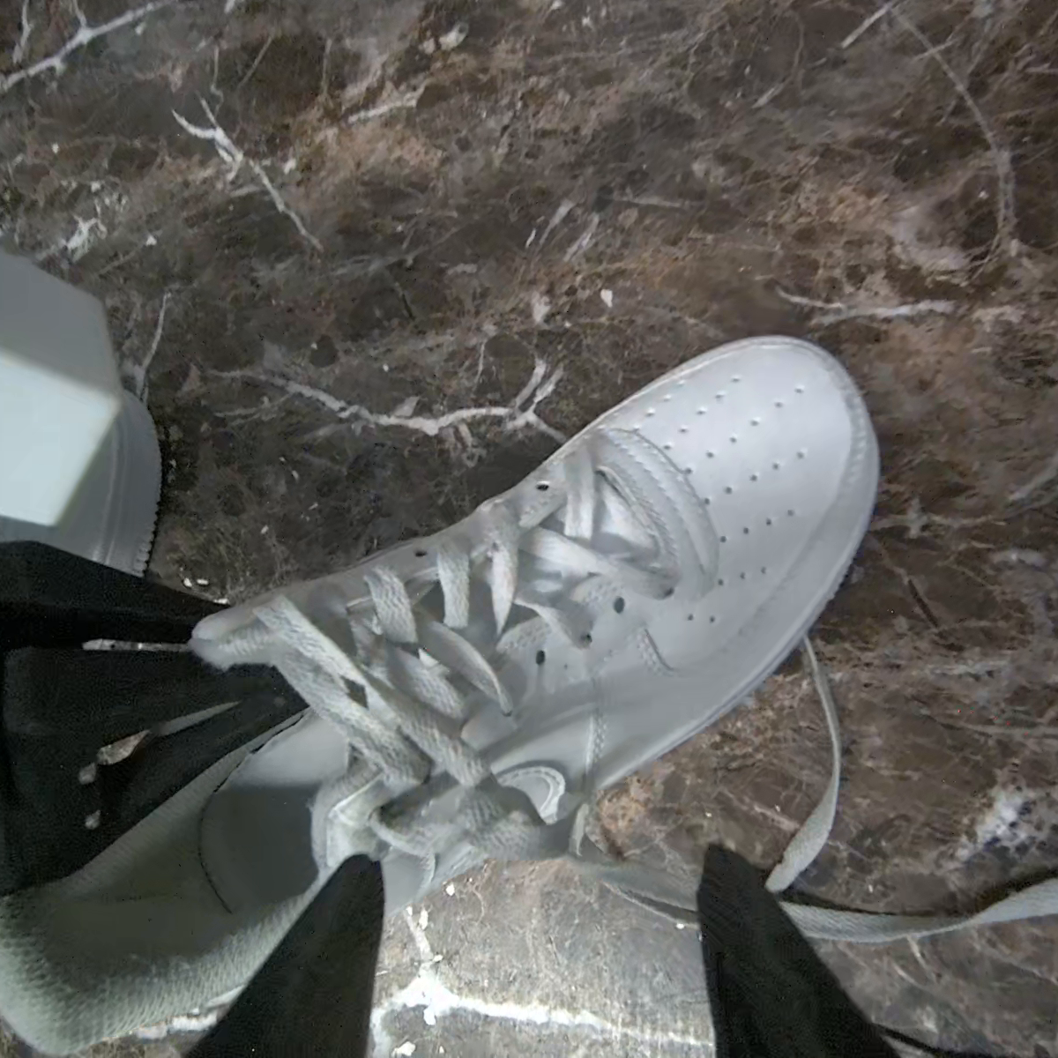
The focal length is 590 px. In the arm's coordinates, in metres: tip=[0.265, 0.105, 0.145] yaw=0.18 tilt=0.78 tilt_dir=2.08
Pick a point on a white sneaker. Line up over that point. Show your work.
White sneaker: at (726, 478)
Going straight down, the gripper lands at: (641, 790)
Error right in the image ≈ 0.036 m
Error up in the image ≈ 0.086 m
Image right, in the arm's axes = (cos(yaw), sin(yaw)) = (cos(0.18), sin(0.18)) = (0.984, 0.179)
Image up, in the arm's axes = (-sin(yaw), cos(yaw)) = (-0.179, 0.984)
Move = error right × image right + error up × image up = 0.036 × (0.984, 0.179) + 0.086 × (-0.179, 0.984) = (0.020, 0.091) m
New position = tip + move = (0.265, 0.105) + (0.020, 0.091) = (0.285, 0.196) m
Length of the move = √(0.020² + 0.091²) = 0.093 m
Already lined up (within 0.02 m)? 0.093 ≥ 0.02, so no
